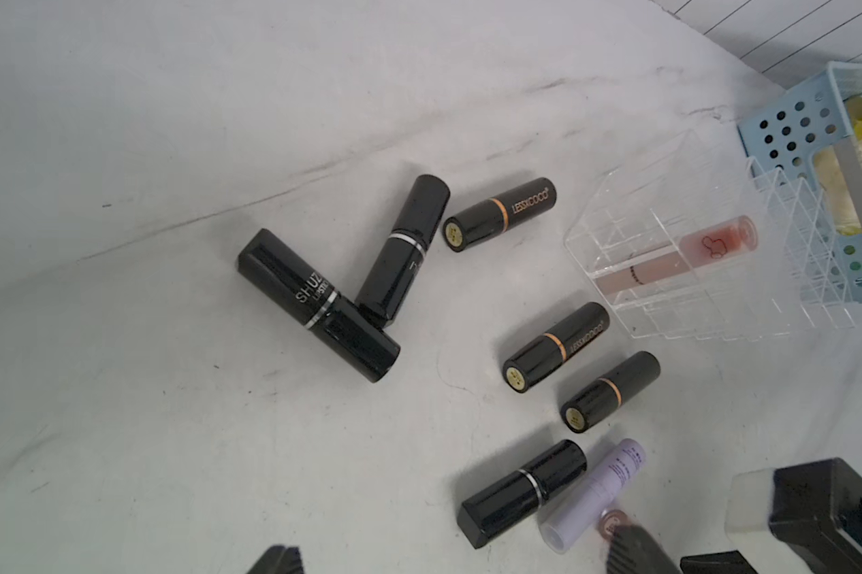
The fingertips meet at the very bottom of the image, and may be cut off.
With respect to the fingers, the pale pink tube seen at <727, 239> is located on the right.
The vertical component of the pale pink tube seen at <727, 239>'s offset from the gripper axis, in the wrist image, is 0.5 centimeters up.
